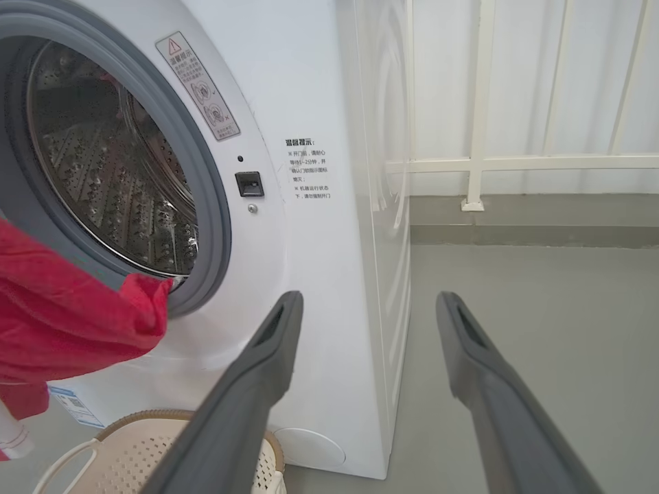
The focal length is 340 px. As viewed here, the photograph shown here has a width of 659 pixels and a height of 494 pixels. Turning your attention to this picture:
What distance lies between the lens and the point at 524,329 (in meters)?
0.656

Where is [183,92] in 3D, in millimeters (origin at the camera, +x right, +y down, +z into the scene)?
(-109, -115, 258)

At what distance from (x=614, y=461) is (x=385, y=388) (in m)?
0.351

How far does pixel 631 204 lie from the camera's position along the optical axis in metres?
0.937

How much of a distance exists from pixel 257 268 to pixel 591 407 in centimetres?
55.4

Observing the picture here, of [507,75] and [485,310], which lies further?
[507,75]

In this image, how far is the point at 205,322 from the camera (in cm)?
39.0

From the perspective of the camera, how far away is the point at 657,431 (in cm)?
43.8

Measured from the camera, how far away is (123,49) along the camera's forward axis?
254 millimetres

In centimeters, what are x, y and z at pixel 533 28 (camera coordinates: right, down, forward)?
(52.7, -56.9, 82.1)

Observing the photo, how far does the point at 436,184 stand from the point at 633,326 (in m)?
0.641

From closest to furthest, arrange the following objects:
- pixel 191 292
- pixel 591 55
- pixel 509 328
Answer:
pixel 191 292
pixel 509 328
pixel 591 55

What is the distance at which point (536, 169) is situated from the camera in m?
0.955

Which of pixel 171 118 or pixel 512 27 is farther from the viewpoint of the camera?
pixel 512 27

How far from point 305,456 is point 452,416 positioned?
0.237 m

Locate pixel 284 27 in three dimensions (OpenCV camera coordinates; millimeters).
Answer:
(-27, -131, 201)

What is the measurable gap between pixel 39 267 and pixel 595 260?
106.1 cm

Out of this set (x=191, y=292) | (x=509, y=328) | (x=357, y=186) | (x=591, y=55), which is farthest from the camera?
(x=591, y=55)

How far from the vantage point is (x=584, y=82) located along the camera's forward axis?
0.844m

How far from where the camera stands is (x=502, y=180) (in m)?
1.078

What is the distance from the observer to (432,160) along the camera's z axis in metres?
0.989

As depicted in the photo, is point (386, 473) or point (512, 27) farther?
point (512, 27)

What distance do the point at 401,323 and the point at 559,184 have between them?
862mm
